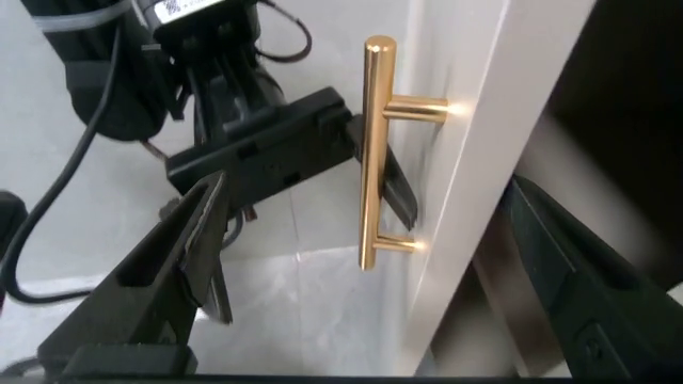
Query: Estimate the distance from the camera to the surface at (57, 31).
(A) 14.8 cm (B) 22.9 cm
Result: (B)
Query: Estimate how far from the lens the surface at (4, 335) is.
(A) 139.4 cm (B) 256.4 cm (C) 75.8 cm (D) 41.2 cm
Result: (C)
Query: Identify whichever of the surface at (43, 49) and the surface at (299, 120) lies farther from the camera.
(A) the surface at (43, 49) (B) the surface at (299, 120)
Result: (A)
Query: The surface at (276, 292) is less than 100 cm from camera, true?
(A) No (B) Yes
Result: (B)
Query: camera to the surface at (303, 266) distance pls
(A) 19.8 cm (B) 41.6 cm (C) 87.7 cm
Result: (C)
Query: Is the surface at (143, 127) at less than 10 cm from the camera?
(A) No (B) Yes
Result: (A)
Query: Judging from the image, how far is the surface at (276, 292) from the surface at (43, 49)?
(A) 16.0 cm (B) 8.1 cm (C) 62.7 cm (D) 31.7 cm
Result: (C)
